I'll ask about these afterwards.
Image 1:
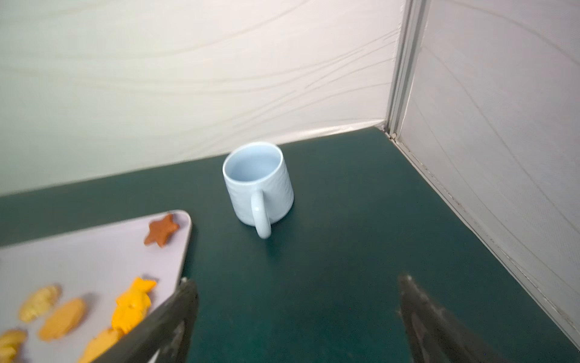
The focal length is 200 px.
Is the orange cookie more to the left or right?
Left

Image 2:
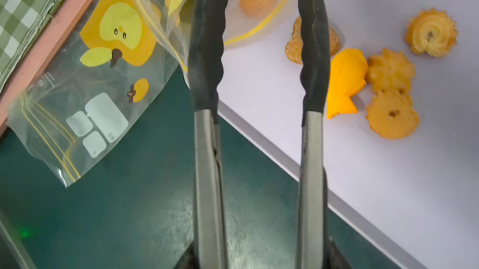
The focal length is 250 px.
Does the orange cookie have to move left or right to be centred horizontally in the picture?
Left

